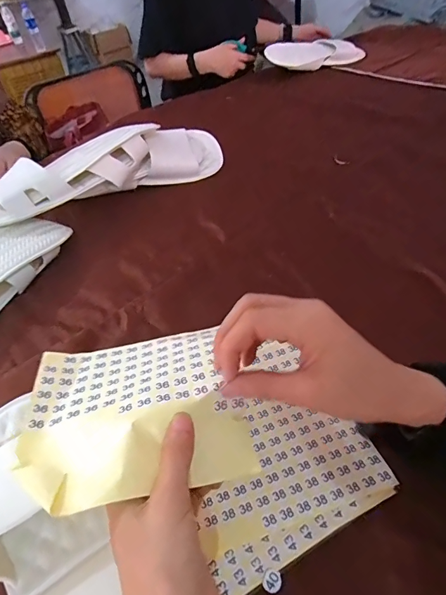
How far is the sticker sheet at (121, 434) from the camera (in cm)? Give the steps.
Opposite edges: (12, 472), (244, 421)
Physical size across the line of sight: about 18.2 cm
Size in pixels = sqrt((244 - 12)^2 + (472 - 421)^2) = 238 px
Focal length: about 390 px
Depth = focal length * physical size / size in pixels = 390 * 18.2 / 238 = 29.8 cm
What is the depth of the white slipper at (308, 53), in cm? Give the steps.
Opposite edges: (265, 58), (364, 50)
Physical size across the line of sight: about 27.8 cm
Size in pixels = sqrt((364 - 265)^2 + (58 - 50)^2) = 99 px
Depth = focal length * physical size / size in pixels = 390 * 27.8 / 99 = 109.5 cm
